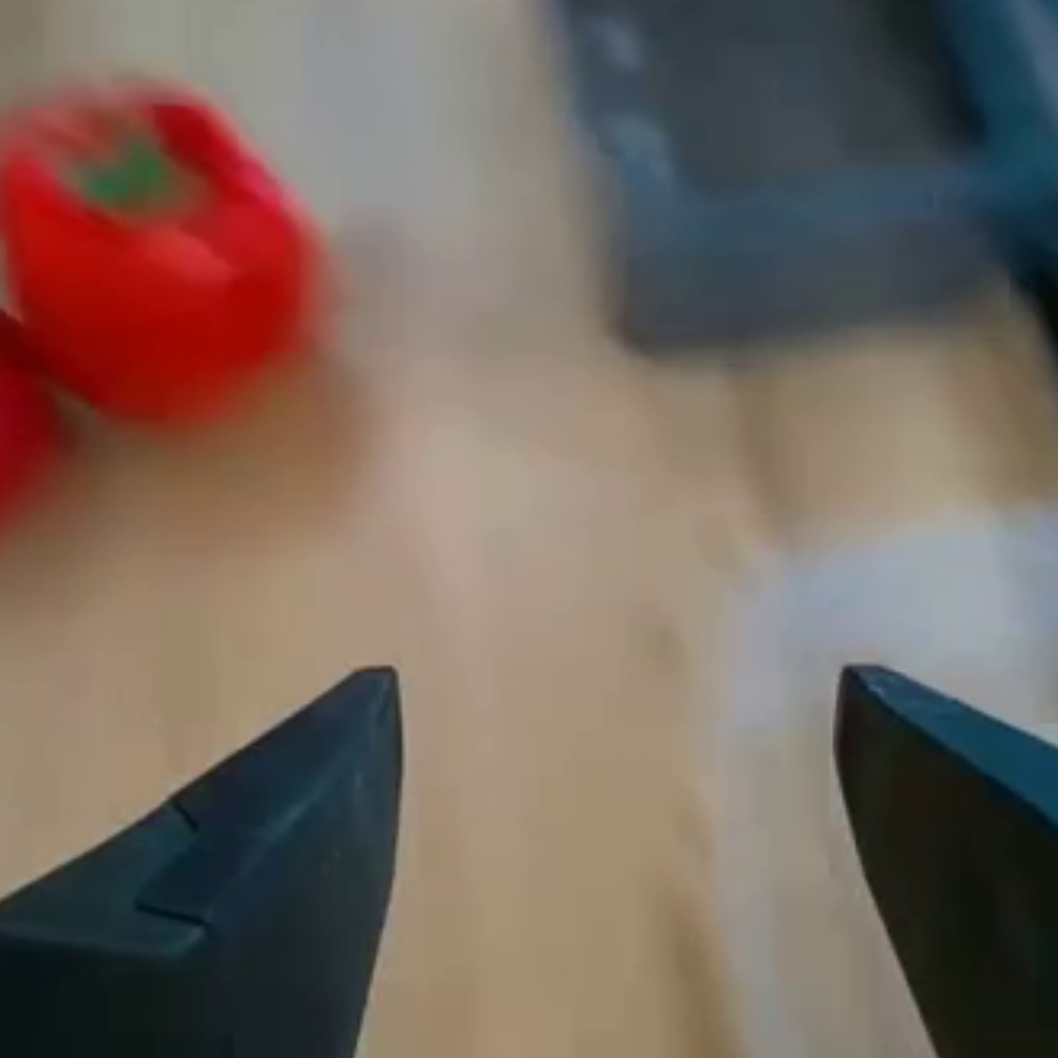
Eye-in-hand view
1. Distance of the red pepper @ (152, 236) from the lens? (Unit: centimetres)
That's 22.8 cm.
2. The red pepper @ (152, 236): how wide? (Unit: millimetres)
My estimate is 67 mm.
